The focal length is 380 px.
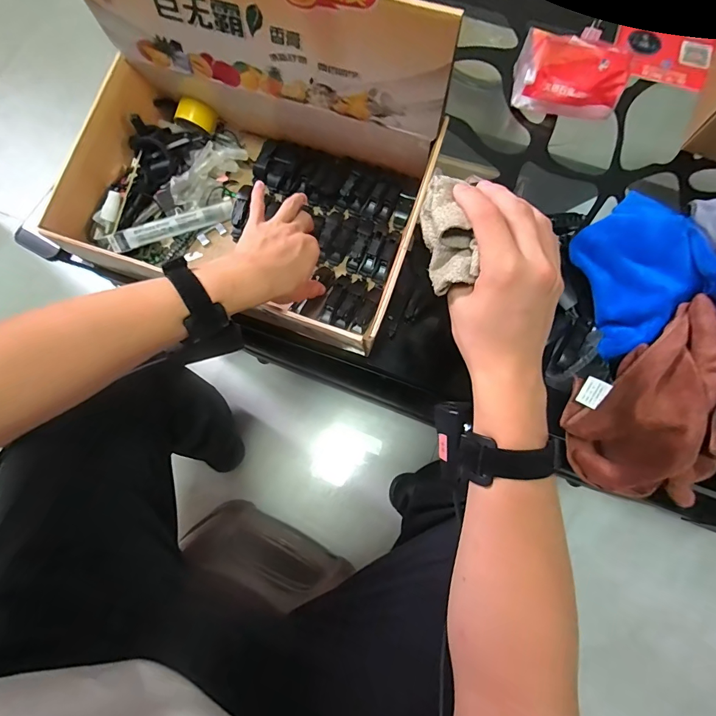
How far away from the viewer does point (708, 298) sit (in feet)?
1.323

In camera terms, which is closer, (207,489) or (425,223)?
(425,223)

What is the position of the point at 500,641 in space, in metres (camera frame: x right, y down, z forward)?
(0.098, 0.195, 0.264)

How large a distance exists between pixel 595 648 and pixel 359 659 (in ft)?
2.524

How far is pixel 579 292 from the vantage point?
492 mm

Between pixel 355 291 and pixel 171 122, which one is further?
pixel 171 122

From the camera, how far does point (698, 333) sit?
394 millimetres

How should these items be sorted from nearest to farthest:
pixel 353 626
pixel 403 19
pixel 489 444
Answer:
pixel 489 444
pixel 403 19
pixel 353 626

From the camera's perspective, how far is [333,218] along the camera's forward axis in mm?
523

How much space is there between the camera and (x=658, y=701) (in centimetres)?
76.0

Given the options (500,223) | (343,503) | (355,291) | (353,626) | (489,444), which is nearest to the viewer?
(500,223)

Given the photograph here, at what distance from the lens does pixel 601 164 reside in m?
0.574

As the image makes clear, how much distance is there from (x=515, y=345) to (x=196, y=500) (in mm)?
826

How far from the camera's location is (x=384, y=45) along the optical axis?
1.177ft

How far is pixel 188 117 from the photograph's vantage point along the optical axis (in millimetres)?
543

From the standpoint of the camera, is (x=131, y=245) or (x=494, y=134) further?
(x=494, y=134)

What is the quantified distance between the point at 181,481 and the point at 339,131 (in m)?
0.761

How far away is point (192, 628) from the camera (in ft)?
1.279

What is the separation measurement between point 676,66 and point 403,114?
0.540 m

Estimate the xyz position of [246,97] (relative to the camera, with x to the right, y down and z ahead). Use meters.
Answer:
(-0.172, -0.400, 0.589)

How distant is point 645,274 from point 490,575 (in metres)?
0.381

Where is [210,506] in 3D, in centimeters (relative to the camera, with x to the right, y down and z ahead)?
(-33.5, 33.9, 87.3)

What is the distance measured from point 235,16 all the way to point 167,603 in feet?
1.959
